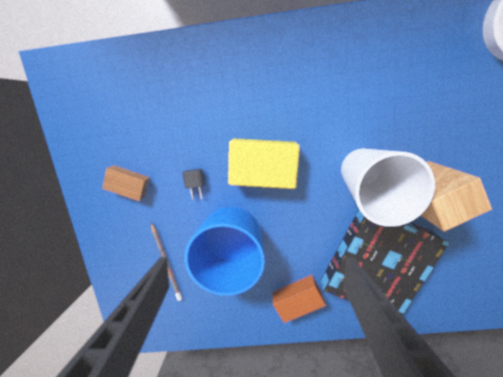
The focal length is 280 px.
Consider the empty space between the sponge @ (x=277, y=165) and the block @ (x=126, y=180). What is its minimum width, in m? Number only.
0.120
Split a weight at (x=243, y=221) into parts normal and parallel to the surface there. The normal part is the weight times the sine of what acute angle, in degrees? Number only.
4
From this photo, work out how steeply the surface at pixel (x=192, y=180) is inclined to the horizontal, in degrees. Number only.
0
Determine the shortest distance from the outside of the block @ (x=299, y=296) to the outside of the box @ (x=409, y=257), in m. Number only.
0.008
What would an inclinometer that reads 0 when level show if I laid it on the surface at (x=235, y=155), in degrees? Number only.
1
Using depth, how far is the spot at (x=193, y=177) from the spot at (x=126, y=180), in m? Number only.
0.094
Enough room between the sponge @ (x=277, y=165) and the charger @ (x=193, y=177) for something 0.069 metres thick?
no
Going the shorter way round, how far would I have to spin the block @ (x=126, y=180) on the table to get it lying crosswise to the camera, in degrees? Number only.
19
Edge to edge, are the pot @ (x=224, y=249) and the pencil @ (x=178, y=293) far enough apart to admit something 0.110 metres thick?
no
